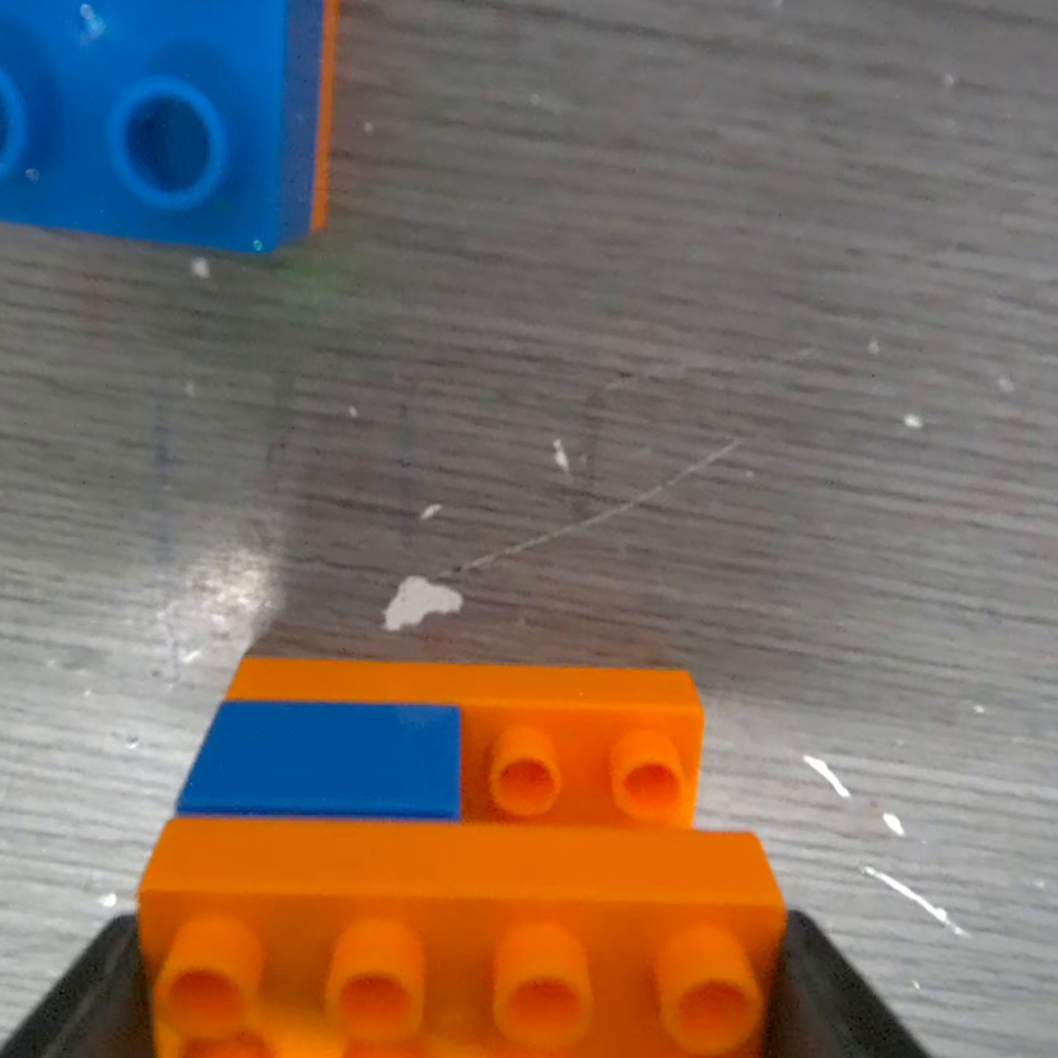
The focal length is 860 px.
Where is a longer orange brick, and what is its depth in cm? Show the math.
Position in the image: (411, 983)
Opposite edges: (154, 991), (767, 1003)
Size in the image = √((767 - 154)² + (1003 - 991)²) = 613 px
True size ≈ 5.7 cm
Depth = focal length · true size / size in the image = 860 · 5.7 / 613 = 8.0 cm
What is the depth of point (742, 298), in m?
0.103
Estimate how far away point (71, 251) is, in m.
0.103
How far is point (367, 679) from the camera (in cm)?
11.3
